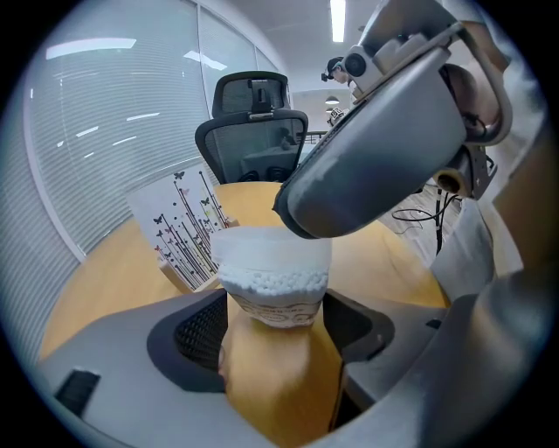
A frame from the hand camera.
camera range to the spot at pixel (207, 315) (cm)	4.4
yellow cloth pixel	yellow cloth not visible
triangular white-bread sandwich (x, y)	not in view
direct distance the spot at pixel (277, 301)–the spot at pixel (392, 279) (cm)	14.7
